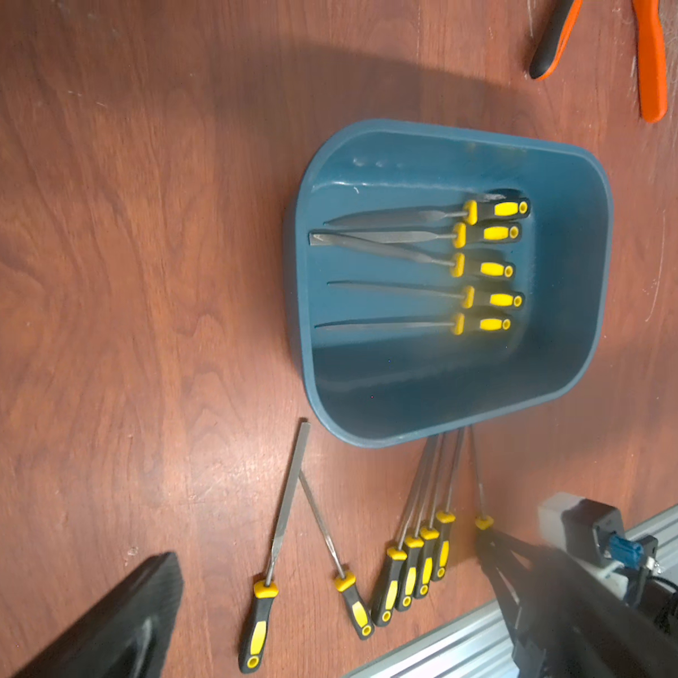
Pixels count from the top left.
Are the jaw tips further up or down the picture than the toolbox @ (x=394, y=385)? down
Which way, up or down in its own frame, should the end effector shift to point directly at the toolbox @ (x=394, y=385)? down
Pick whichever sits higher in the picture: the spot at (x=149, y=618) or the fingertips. the fingertips
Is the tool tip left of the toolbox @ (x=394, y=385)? yes
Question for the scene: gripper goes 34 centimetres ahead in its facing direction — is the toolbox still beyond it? no
